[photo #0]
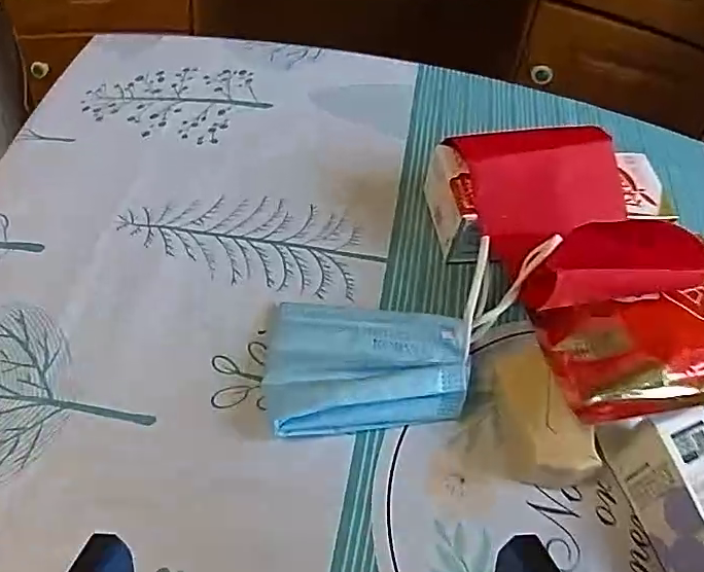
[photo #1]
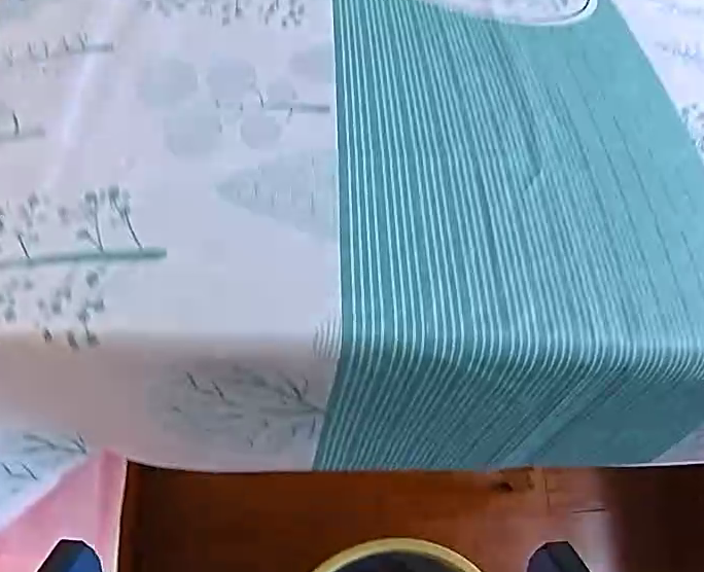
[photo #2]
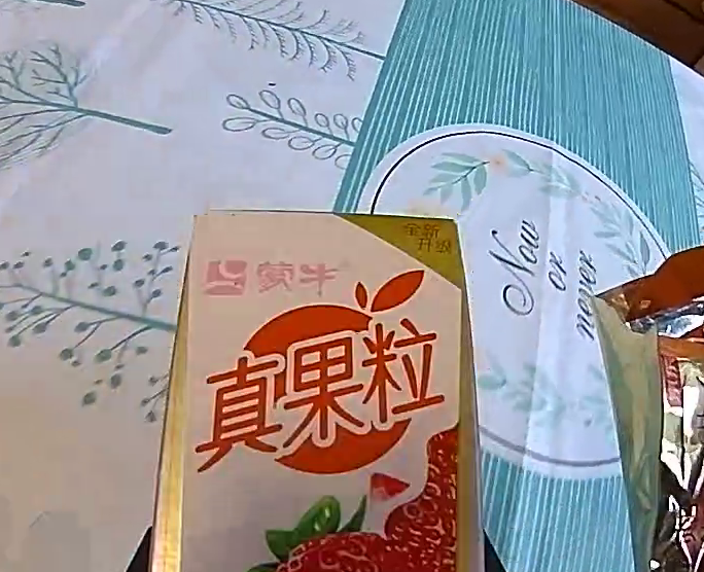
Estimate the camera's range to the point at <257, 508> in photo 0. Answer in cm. 24.5
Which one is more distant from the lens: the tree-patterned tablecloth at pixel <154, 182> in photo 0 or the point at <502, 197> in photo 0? tree-patterned tablecloth at pixel <154, 182> in photo 0
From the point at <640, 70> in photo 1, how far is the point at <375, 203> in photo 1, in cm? 25.3
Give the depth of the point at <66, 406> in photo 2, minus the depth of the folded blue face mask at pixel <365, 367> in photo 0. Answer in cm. -4.5
